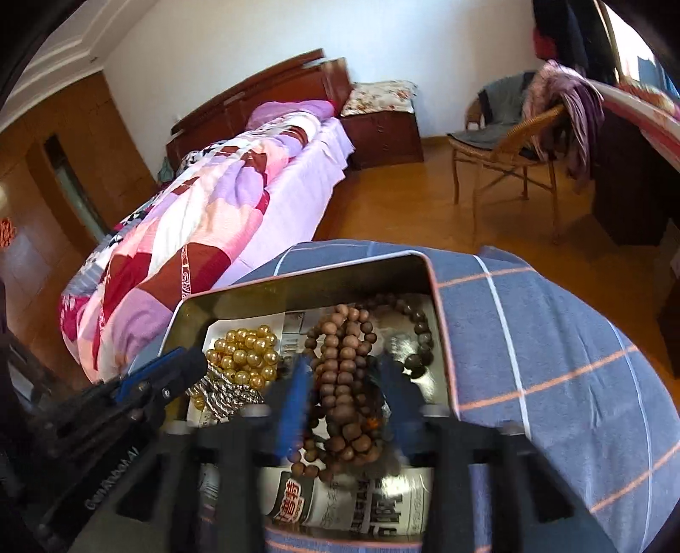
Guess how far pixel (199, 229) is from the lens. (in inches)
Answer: 23.4 in.
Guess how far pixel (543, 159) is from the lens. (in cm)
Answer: 63.1 cm from the camera.
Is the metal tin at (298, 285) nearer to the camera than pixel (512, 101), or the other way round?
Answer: The metal tin at (298, 285) is nearer.
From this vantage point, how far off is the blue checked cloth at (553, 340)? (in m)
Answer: About 0.123 m from the camera.
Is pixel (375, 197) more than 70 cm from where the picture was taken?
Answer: yep
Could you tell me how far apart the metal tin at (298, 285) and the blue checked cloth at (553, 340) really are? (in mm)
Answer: It's about 174 mm.
